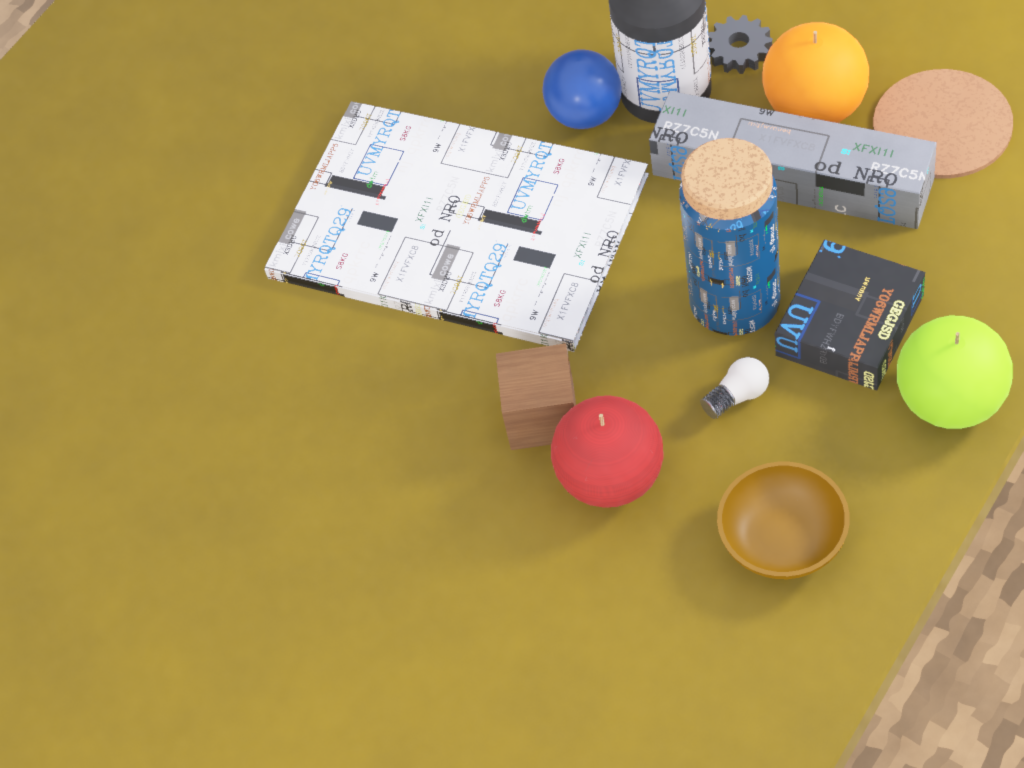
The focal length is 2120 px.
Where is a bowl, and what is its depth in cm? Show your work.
Pixel: (783, 520)
Opposite edges: (717, 520), (849, 520)
Span in pixels = 849 − 717 = 132 px
True span ≈ 8.2 cm
Distance = focal length × true span ÷ span in pixels = 2120 × 8.2 ÷ 132 = 131.7 cm
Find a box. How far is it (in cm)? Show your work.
Pixel: (806, 157)
Opposite edges: (783, 201), (800, 116)
Span in pixels = √((800 − 783)² + (201 − 116)²) = 87 px
True span ≈ 5.9 cm
Distance = focal length × true span ÷ span in pixels = 2120 × 5.9 ÷ 87 = 143.8 cm
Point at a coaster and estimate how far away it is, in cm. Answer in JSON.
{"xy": [949, 118], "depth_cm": 150.2}
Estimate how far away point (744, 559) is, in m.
1.321
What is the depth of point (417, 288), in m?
1.469
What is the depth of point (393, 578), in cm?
135.9
